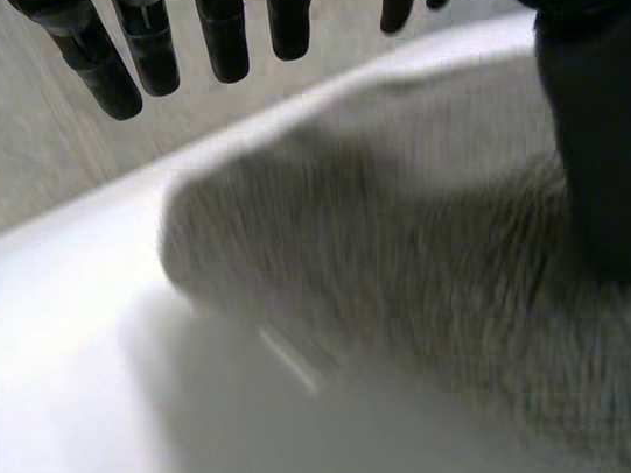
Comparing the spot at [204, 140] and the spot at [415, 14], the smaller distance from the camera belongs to the spot at [204, 140].
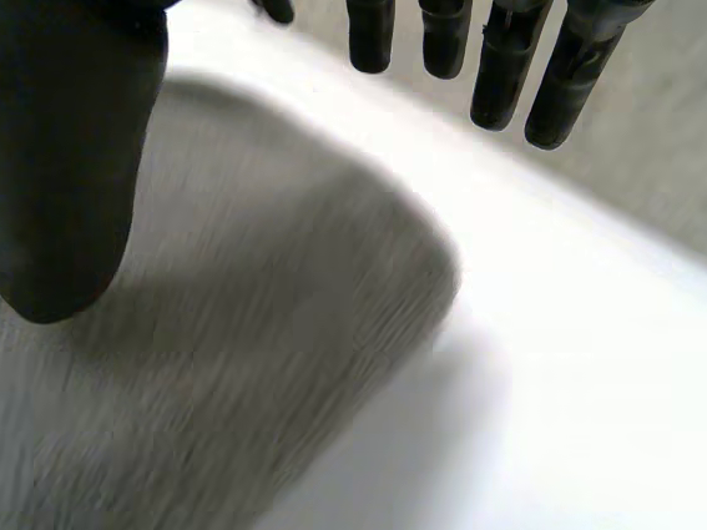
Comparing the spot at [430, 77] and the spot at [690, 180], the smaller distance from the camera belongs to the spot at [690, 180].
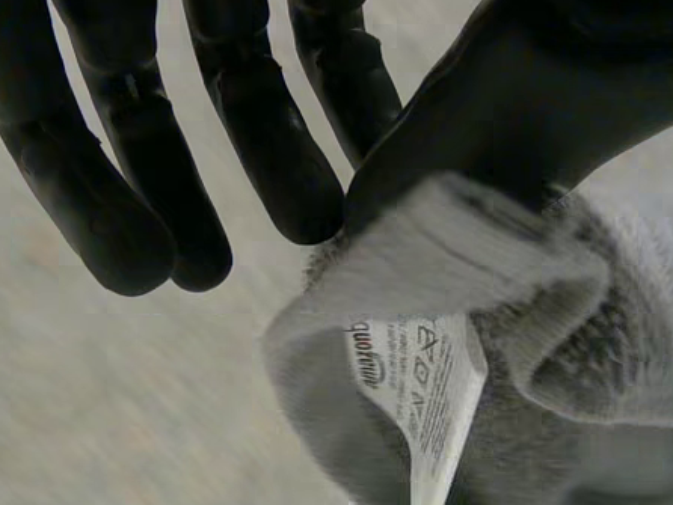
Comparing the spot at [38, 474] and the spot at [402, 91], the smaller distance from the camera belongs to the spot at [38, 474].
